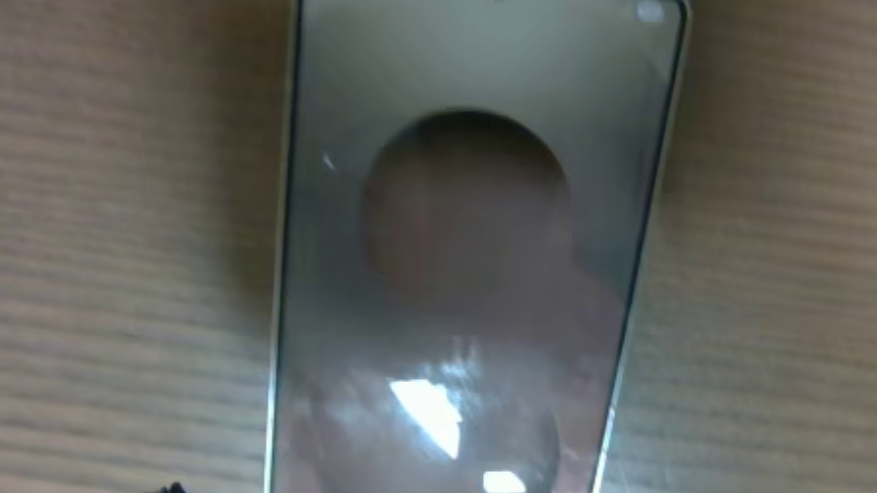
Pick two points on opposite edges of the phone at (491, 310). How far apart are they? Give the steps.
Real size ~ 7.7 cm
Endpoints: (276, 295), (629, 320)
Size in pixels = sqrt((629 - 276)**2 + (320 - 295)**2) = 354 px
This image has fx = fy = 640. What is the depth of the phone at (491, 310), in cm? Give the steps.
Depth = focal length * real size / size in pixels = 640 * 7.7 / 354 = 13.9 cm
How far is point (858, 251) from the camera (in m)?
0.15
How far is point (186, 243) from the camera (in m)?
0.14
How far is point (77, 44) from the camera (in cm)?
12.9
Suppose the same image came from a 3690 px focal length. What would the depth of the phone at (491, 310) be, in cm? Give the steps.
Depth = focal length * real size / size in pixels = 3690 * 7.7 / 354 = 80.3 cm
